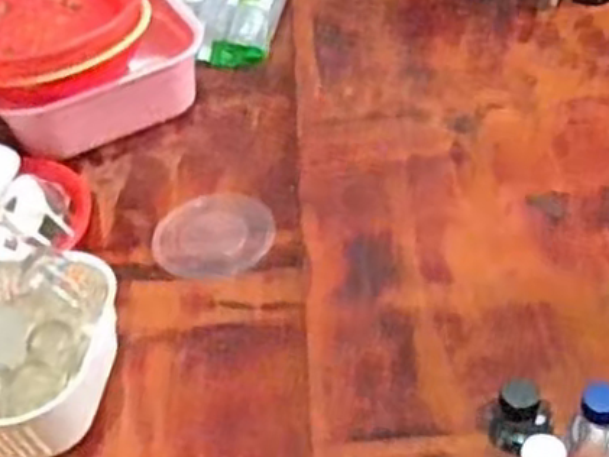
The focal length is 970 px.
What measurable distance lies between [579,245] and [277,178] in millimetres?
406

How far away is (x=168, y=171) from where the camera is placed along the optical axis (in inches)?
51.11

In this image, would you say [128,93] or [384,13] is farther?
[384,13]

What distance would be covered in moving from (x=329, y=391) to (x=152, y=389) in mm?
193

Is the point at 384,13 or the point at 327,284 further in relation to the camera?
the point at 384,13

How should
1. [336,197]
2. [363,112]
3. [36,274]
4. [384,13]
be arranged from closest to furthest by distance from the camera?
[36,274]
[336,197]
[363,112]
[384,13]

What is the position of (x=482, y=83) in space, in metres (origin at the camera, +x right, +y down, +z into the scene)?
(0.247, -0.200, 1.319)

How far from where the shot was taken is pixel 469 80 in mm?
1328

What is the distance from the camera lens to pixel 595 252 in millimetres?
1039

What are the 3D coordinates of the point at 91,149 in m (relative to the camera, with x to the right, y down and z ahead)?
(-0.278, -0.104, 1.322)

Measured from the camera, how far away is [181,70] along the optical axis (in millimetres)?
1327

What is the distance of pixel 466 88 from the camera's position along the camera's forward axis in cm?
131.8

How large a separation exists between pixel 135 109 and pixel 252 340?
0.420 metres

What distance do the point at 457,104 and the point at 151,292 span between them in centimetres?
47.8

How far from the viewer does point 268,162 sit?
1.284 meters

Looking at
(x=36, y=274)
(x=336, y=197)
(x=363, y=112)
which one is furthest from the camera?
(x=363, y=112)

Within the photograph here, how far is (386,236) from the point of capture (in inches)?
43.93

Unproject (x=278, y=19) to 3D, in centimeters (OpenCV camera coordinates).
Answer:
(-3.7, -32.0, 150.3)

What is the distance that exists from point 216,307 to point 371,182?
24.8 cm

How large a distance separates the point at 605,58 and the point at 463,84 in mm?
203

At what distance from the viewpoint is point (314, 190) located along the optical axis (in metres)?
1.194

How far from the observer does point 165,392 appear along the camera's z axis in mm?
1033
